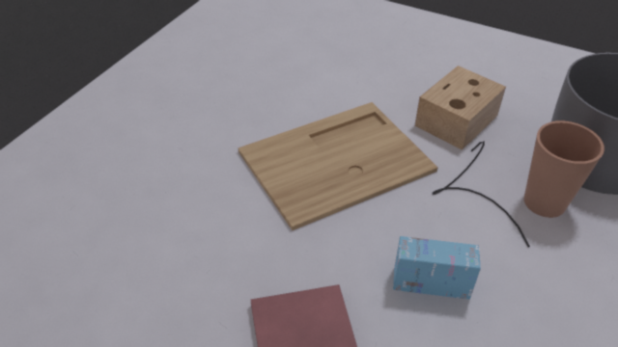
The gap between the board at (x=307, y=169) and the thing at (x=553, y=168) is 10.8 centimeters.
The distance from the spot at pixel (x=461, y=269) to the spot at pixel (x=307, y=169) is 24.5 centimeters.
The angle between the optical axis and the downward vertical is 46 degrees.
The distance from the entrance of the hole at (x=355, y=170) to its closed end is 0.3 centimeters.
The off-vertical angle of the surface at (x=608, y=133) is 1 degree.
